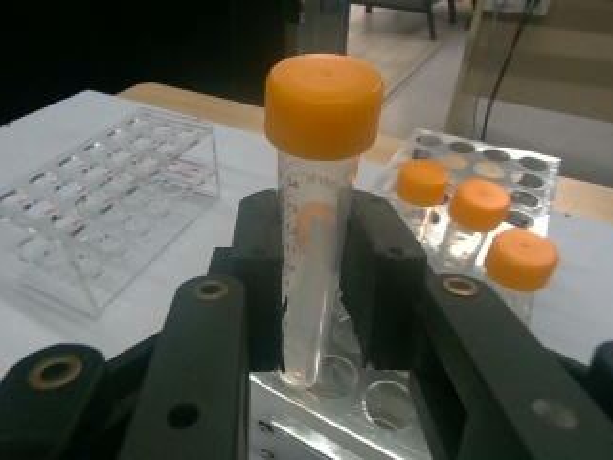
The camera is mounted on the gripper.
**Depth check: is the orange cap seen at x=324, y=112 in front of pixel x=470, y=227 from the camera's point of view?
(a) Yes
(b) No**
a

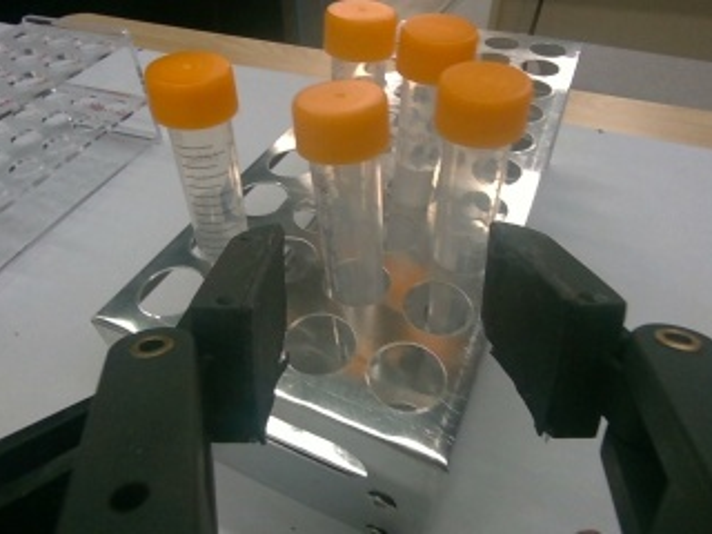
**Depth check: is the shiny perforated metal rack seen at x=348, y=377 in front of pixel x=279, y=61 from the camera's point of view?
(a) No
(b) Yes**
b

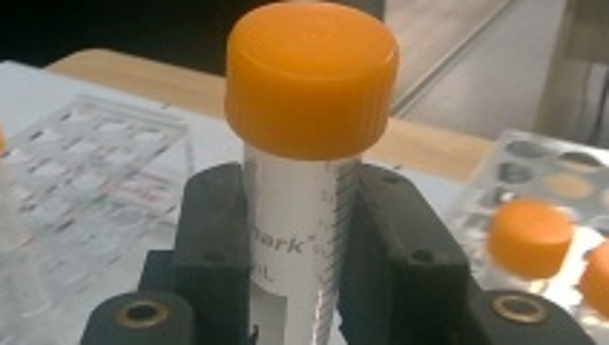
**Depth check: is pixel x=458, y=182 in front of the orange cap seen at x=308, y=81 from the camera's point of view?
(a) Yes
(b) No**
b

